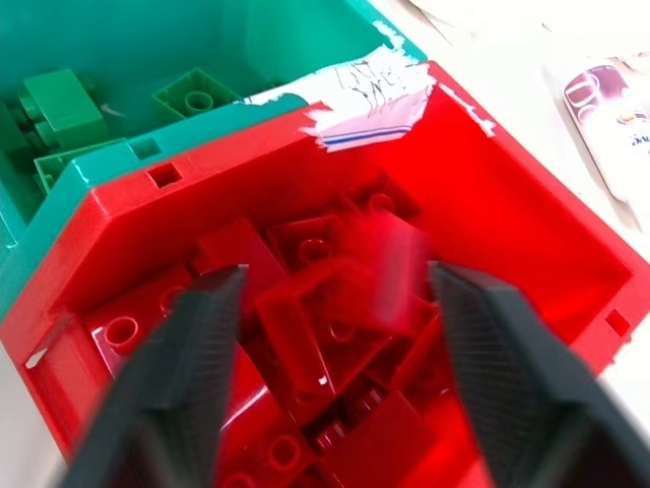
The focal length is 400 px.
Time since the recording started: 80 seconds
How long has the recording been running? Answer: 80 seconds
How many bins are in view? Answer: There are two bins.
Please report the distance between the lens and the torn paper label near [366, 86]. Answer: About 125 millimeters
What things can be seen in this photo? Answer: A red bin of red toy bricks, a green bin with green toy bricks, some torn paper and tape, and dark gripper fingers.
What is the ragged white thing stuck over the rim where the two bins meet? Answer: A torn piece of paper or tape
